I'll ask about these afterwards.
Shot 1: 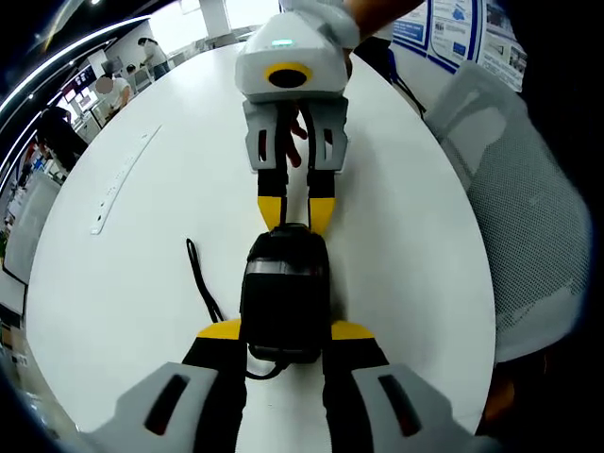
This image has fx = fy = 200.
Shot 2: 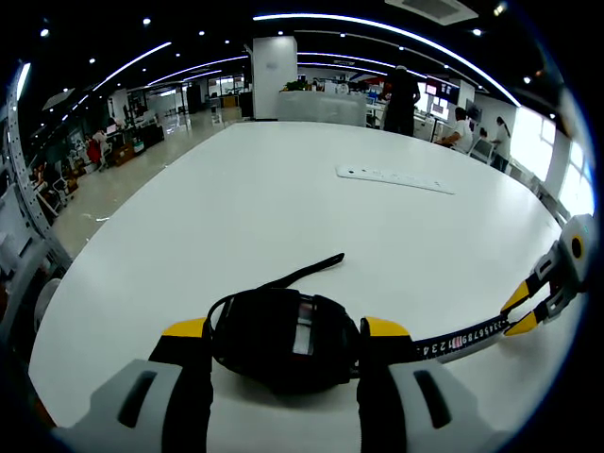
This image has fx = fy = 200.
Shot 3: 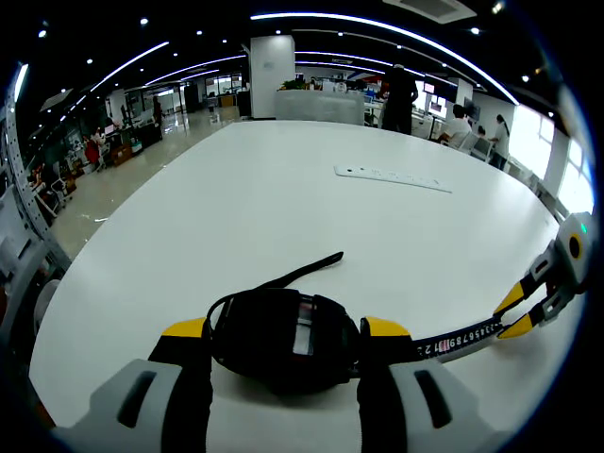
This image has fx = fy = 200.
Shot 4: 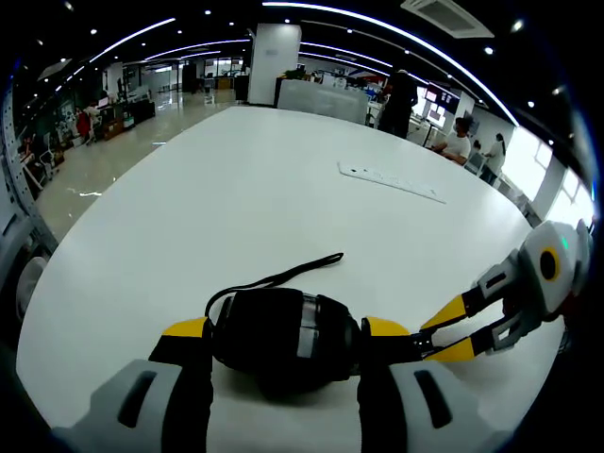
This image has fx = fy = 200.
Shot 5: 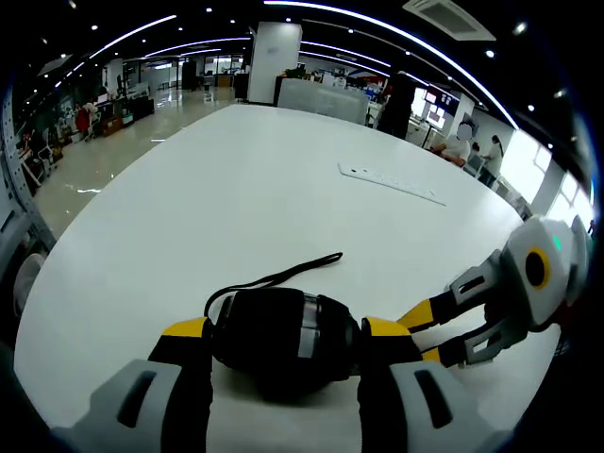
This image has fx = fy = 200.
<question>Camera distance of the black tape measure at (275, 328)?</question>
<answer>8.6 cm</answer>
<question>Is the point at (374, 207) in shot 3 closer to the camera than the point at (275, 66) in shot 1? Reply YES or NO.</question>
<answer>NO</answer>
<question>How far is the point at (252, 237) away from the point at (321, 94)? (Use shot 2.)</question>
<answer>100.0 cm</answer>
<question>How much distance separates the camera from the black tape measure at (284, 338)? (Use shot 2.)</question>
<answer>8.5 cm</answer>
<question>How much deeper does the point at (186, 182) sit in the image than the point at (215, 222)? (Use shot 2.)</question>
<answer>11.0 cm</answer>
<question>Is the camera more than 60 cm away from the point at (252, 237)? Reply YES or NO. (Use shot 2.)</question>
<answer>NO</answer>
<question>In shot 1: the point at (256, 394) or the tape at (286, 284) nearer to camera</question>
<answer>The tape at (286, 284)</answer>
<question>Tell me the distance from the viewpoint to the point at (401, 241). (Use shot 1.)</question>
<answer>18.9 cm</answer>
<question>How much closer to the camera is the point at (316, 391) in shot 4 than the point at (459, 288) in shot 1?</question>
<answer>2.7 cm</answer>
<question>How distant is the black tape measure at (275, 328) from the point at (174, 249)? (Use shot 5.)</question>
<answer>18.3 cm</answer>
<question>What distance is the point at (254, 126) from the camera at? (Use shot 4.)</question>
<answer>58.3 cm</answer>
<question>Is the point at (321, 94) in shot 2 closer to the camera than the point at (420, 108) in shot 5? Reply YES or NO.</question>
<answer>YES</answer>
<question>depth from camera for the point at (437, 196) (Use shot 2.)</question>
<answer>36.4 cm</answer>
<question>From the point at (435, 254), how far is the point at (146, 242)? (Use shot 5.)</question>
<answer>42.6 cm</answer>
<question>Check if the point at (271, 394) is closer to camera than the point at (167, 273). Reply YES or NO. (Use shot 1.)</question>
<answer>YES</answer>
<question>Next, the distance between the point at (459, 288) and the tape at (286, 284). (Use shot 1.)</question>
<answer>19.7 cm</answer>
